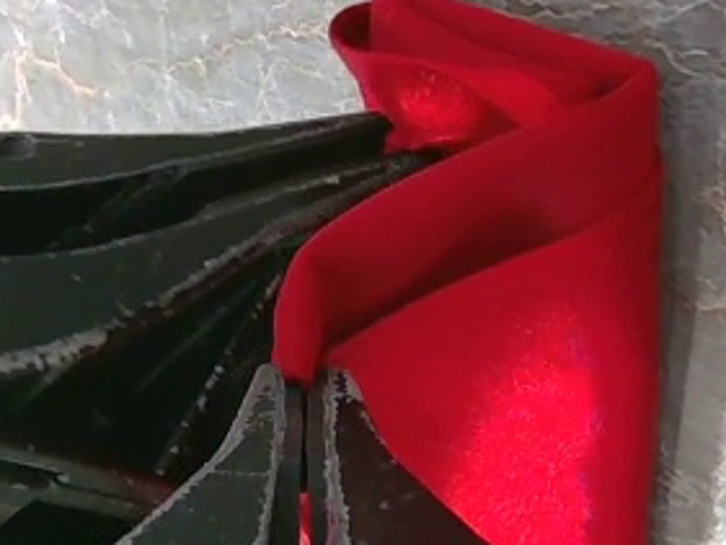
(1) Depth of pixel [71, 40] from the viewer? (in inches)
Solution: 14.3 in
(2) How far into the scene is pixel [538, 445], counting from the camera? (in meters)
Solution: 0.184 m
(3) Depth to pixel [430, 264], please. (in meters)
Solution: 0.159 m
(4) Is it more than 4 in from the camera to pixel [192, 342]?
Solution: Yes
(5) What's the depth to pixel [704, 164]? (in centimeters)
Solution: 16.5 cm
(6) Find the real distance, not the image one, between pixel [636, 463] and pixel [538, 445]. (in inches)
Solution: 0.9 in
